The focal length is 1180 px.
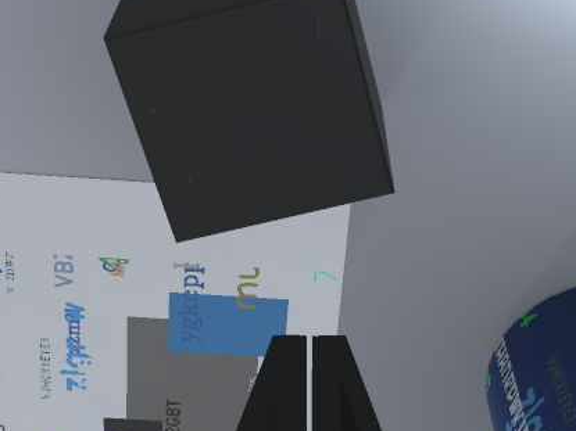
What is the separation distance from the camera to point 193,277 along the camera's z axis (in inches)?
10.38

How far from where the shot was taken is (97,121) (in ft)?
0.808

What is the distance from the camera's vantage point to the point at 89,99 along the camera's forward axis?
0.244m

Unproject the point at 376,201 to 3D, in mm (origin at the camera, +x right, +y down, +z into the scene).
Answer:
(19, -3, 254)

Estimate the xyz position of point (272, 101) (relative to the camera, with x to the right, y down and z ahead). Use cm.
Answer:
(-0.3, -1.9, 20.0)

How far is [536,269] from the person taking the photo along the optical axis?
26.2 cm

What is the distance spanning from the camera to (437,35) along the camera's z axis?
236mm

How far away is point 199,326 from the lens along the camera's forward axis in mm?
270

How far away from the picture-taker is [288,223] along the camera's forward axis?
0.257m

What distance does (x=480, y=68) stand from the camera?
0.240 metres

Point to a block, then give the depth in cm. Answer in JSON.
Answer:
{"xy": [251, 82], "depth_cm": 19.8}
